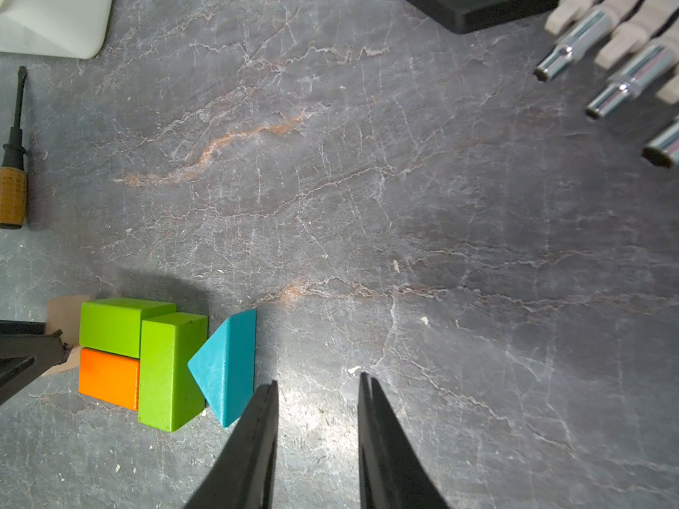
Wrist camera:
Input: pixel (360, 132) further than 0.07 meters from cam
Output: yes
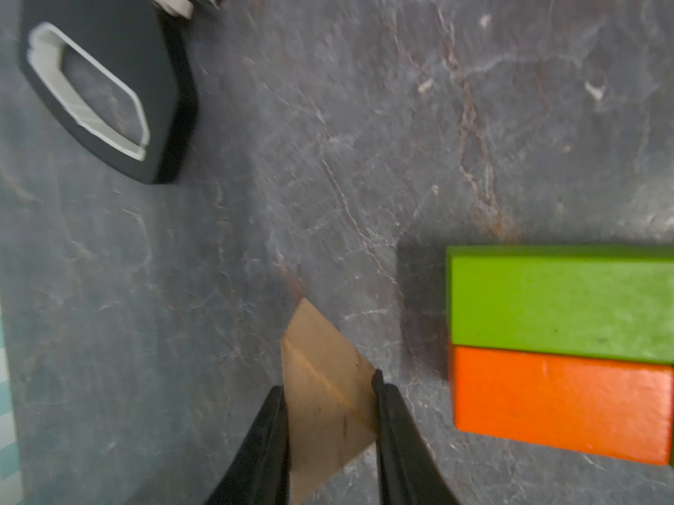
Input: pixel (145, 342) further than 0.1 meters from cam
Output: yes
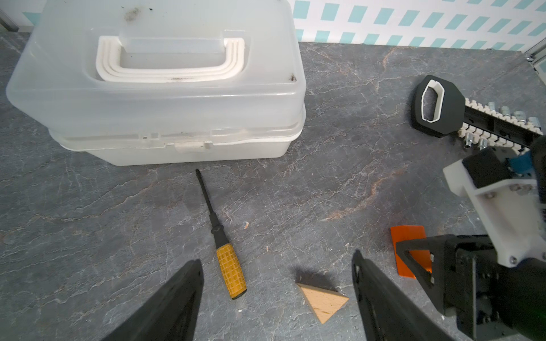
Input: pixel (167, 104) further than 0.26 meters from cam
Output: no
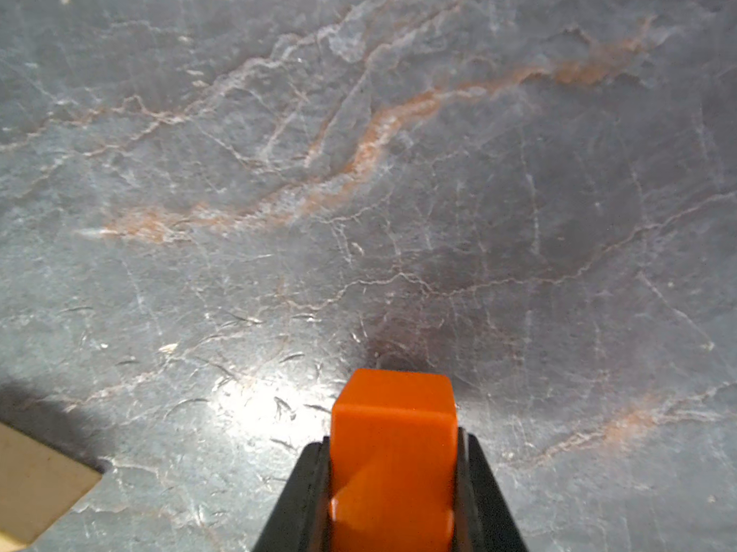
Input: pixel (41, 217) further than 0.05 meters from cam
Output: yes
